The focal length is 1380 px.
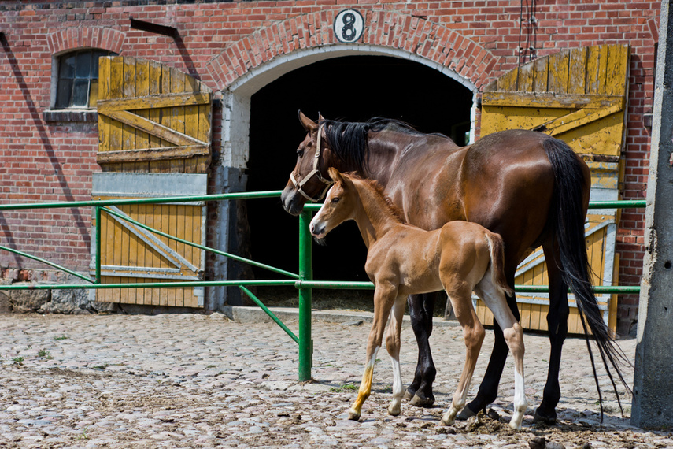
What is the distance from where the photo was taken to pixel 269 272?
2173 cm

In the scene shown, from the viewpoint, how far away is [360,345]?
1364 centimetres

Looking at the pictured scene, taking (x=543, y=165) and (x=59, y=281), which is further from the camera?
(x=59, y=281)

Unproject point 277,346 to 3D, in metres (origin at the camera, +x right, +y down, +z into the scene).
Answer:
(-0.57, 1.18, 13.27)

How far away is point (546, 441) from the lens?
6.73 m

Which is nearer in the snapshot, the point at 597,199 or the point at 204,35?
the point at 597,199

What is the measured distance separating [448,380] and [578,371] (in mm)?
1301

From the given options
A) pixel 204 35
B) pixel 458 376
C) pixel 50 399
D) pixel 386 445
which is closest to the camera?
pixel 386 445

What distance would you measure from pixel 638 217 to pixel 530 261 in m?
1.23

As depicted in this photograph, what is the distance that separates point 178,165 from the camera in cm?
1687

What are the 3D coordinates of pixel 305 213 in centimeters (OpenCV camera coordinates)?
(-22, -8, 977)

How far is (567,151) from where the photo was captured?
24.9 ft

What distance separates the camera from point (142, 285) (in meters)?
10.6

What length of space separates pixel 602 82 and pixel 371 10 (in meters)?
2.90

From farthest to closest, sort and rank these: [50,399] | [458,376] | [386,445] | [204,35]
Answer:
1. [204,35]
2. [458,376]
3. [50,399]
4. [386,445]

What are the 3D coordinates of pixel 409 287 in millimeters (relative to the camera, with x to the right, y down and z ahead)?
(406, 347, 7629)

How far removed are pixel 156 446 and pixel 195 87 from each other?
10.3 m

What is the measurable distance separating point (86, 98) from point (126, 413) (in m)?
10.5

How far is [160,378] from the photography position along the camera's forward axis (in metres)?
10.3

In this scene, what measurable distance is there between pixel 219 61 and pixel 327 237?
931 centimetres

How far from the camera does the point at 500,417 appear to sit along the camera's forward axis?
25.6 ft

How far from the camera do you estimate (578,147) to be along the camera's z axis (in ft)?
47.5

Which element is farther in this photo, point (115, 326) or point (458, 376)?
point (115, 326)
